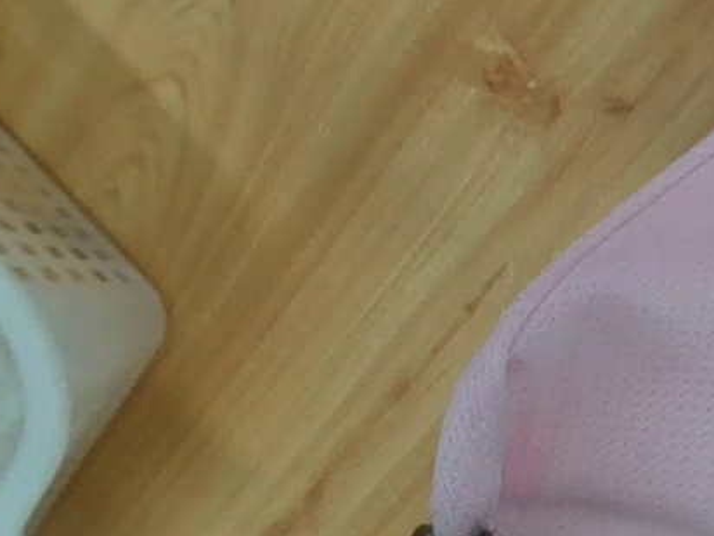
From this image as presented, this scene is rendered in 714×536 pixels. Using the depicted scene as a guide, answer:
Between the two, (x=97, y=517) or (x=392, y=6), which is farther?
(x=97, y=517)

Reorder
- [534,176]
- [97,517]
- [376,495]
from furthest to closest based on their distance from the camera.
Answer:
[97,517], [376,495], [534,176]

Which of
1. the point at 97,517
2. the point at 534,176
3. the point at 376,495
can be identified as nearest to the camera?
the point at 534,176

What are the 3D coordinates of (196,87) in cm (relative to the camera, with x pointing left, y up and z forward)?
(5.3, 5.9, 39.5)

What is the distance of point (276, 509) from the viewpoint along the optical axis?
16.06 inches

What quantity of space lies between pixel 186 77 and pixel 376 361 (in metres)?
0.116

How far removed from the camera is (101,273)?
0.389 m

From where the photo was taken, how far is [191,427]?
1.382 ft

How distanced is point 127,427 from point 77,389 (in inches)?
4.33

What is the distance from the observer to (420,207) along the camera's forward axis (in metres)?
0.360

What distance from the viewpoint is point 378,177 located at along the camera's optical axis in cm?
36.6

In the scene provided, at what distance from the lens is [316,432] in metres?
0.394

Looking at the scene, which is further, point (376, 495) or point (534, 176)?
point (376, 495)

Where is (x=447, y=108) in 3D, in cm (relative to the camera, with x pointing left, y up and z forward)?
(-2.8, 4.8, 35.1)

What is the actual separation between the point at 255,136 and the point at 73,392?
11.5 cm

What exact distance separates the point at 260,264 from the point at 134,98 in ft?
0.243

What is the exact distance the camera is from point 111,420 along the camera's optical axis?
17.30 inches

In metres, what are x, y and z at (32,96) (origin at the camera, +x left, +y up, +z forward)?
(0.117, 0.061, 0.432)

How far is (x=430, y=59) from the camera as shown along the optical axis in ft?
1.153

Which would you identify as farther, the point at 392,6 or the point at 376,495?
the point at 376,495

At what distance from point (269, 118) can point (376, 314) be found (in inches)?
2.88

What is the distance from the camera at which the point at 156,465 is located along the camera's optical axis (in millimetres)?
433

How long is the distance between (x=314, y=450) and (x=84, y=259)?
101 millimetres
